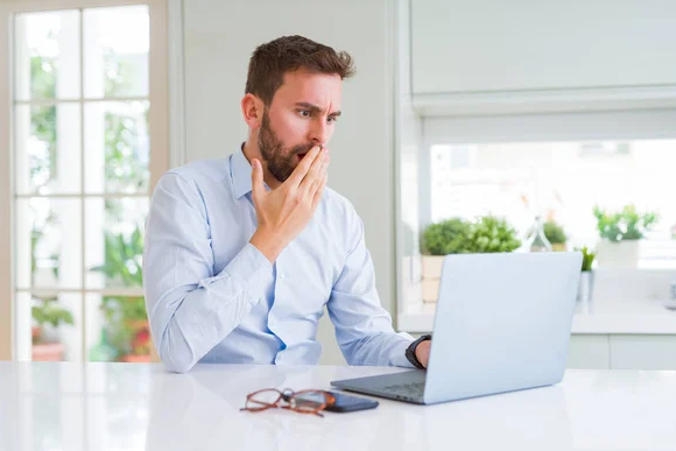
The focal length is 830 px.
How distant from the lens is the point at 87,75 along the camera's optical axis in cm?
348

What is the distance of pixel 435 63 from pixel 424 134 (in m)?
0.56

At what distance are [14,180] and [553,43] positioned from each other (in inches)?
88.9

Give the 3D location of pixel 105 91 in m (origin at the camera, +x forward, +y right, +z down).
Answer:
(3.48, -0.98, -0.57)

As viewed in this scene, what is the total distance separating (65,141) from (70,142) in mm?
21

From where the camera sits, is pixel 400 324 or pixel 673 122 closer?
pixel 400 324

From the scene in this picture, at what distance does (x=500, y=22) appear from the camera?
122 inches

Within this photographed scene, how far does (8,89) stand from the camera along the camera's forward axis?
3468 mm

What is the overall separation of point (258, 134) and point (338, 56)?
274 millimetres

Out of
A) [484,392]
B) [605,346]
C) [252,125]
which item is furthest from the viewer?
[605,346]

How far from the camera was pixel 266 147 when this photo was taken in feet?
6.55

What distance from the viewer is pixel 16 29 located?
138 inches

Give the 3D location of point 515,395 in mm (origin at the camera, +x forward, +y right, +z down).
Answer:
(1392, 299, 287)

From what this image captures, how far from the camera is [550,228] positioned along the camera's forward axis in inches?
140

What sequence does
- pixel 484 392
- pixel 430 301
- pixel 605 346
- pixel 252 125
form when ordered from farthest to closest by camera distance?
1. pixel 430 301
2. pixel 605 346
3. pixel 252 125
4. pixel 484 392

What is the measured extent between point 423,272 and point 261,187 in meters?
1.74

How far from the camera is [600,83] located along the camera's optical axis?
10.0ft

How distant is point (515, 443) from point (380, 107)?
6.94ft

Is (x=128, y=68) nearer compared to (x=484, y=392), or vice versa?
(x=484, y=392)

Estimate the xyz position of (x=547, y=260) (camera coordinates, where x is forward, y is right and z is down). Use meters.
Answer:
(1.40, 0.36, 0.06)

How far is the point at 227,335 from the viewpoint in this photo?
5.98ft

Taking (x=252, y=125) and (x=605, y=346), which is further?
(x=605, y=346)

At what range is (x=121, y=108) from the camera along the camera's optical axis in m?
3.45
